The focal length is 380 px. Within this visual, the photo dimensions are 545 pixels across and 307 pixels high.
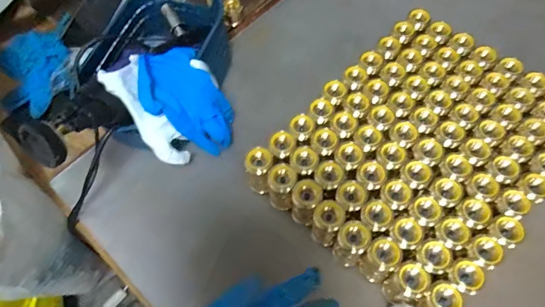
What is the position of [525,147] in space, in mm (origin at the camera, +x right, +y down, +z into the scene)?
(272, -7, 408)

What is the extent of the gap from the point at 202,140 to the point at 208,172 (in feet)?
0.158

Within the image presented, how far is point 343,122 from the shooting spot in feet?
1.442

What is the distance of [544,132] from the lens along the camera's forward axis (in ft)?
1.365

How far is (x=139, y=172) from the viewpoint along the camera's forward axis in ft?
1.620

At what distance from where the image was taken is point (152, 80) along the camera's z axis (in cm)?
40.4

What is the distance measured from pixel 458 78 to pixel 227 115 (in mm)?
284

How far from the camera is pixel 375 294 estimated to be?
16.10 inches

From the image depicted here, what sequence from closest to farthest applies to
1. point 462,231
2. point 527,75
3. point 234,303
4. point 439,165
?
point 234,303 < point 462,231 < point 439,165 < point 527,75

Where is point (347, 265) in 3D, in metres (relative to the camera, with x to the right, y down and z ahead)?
(0.084, 0.125, 0.428)

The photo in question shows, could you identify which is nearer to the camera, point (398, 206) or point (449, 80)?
point (398, 206)

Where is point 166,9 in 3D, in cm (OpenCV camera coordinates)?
(-15.0, -20.3, 53.9)

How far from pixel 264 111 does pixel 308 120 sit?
98mm

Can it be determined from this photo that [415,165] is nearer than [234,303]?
No

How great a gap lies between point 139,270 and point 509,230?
39.9cm

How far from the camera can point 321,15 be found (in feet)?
1.884

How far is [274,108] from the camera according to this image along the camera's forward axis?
20.45 inches

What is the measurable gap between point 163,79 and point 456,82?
33.8cm

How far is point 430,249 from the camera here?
0.364m

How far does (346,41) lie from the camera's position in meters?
0.554

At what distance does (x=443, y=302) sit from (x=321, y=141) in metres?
0.197

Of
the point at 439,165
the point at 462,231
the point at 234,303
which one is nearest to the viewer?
the point at 234,303

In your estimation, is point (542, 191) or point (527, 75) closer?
point (542, 191)
